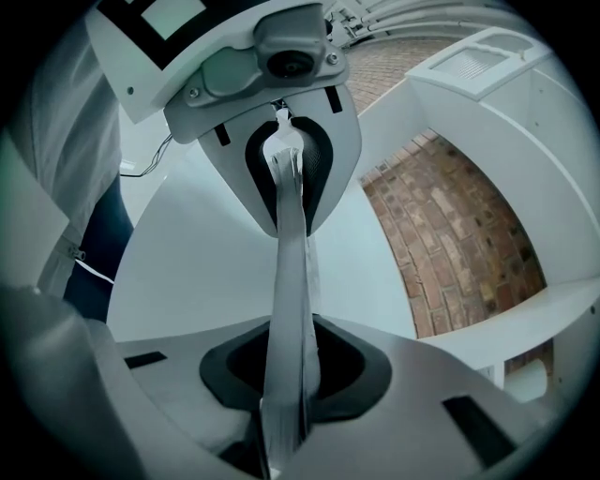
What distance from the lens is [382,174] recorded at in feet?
2.01

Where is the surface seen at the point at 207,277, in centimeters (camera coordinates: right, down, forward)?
(-9.5, 3.6, 12.6)

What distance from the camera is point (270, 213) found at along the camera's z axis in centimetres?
9.6

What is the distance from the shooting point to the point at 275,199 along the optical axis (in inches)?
3.80

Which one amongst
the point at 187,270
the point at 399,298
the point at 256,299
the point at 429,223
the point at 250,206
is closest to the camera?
the point at 250,206

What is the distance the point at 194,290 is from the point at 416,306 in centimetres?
59.6

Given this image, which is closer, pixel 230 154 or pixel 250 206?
pixel 230 154

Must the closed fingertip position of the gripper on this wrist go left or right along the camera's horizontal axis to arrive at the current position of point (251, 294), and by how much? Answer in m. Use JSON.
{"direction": "left", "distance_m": 0.048}

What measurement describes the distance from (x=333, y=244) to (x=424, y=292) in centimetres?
39.1

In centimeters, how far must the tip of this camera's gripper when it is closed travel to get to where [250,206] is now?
8.4

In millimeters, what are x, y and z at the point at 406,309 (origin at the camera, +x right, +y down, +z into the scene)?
(315, 201, 340)

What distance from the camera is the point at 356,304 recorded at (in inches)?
10.14

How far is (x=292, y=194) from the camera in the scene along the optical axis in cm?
9.8

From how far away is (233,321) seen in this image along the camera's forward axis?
4.88 inches

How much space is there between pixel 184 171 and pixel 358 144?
222 millimetres

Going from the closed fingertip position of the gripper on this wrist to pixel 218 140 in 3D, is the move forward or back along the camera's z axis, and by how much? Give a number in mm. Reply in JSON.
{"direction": "back", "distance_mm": 49}

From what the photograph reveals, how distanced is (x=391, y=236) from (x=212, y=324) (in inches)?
24.31

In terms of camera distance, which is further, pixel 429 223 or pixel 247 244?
pixel 429 223

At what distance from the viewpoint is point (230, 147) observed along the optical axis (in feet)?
0.20

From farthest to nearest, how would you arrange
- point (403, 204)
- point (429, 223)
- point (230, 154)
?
point (403, 204) → point (429, 223) → point (230, 154)

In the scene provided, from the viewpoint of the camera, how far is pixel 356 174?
24.32 inches

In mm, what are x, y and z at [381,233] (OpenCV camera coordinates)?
(301, -33, 486)

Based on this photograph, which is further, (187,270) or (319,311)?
(319,311)

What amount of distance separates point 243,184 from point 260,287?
12.0cm

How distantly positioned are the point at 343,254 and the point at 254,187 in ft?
0.91

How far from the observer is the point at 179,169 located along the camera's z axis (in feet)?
0.49

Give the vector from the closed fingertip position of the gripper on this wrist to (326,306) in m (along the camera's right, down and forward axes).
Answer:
(0.048, 0.049, 0.107)
